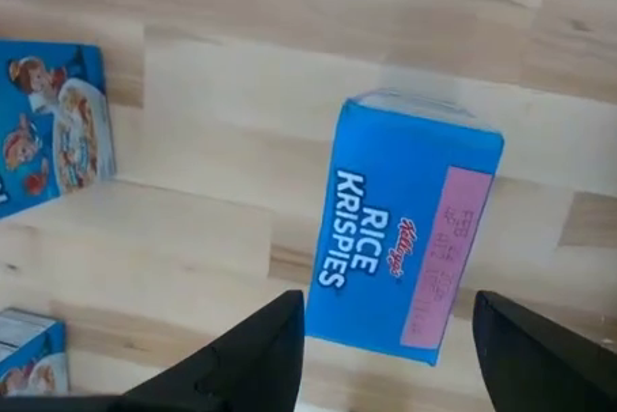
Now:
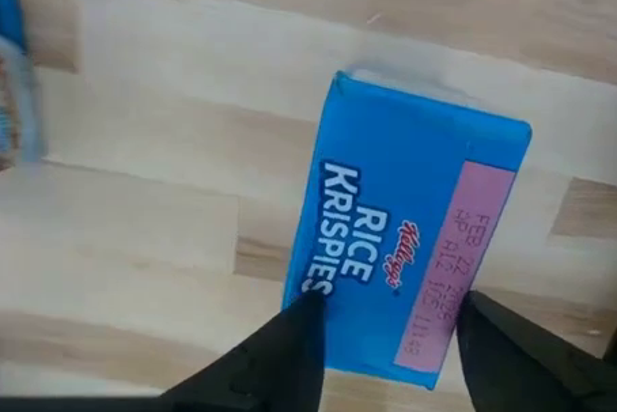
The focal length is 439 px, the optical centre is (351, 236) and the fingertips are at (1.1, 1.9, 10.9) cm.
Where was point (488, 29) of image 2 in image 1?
[491, 58]
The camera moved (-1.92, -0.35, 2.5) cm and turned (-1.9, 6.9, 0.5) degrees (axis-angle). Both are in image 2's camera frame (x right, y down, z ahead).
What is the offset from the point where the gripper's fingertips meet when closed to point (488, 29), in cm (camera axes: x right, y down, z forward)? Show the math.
Same point in image 1: (491, 58)
Lens distortion: small
With the camera's turn undone = (491, 58) rotated by (1.9, -6.9, -0.5) degrees = (435, 46)
Parallax in x = 435 − 488 = -53 px
Pixels from centre = 435 − 351 = 84 px
Depth = (focal length × move right − pixels from centre × move ahead) / parallax = (439 × (-1.92) − 84 × 2.5) / (-53) = (-842.88 − 210) / (-53) = -1052.88 / (-53) = 19.9 cm
Right of the camera = (x − centre x) × depth / focal length = (488 − 351) × 19.9 / 439 = 6.2 cm
Down from the camera = (y − centre y) × depth / focal length = (29 − 236) × 19.9 / 439 = -9.4 cm
Offset = (right, down, depth) − fingertips = (6.2, -9.4, 19.9) − (1.1, 1.9, 10.9) = (5.1, -11.3, 9.0) cm
Would closing now pinch that exact spot? no
